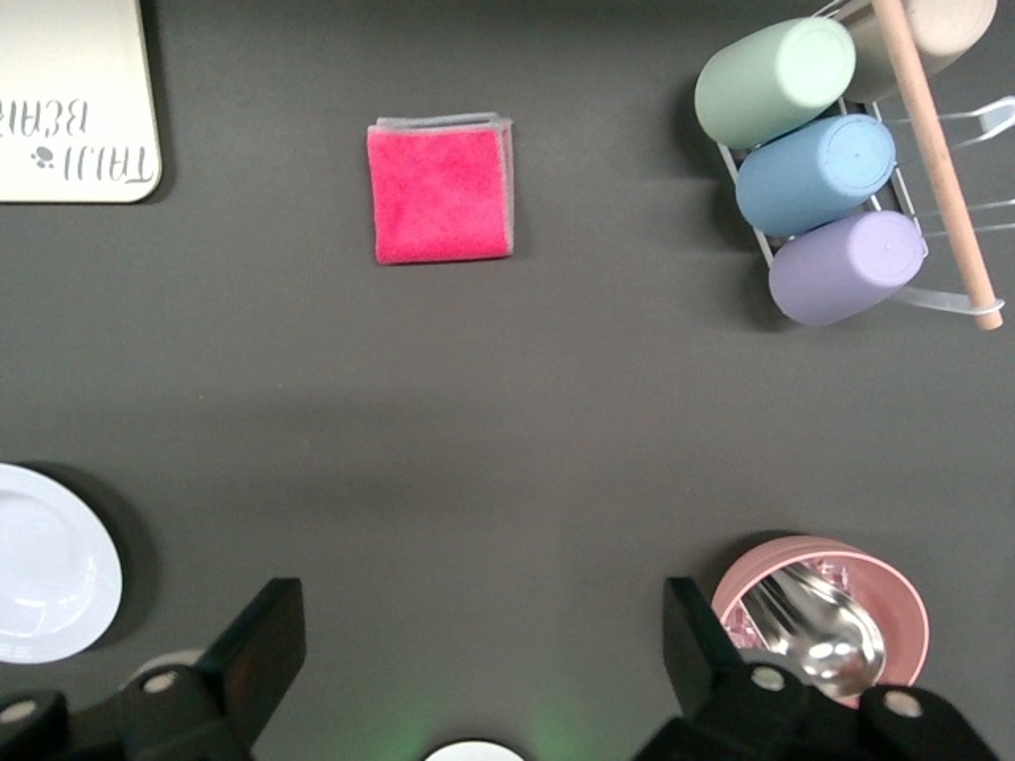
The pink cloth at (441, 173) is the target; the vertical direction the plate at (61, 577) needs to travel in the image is up.
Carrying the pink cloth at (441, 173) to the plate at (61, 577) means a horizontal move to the left in the frame.
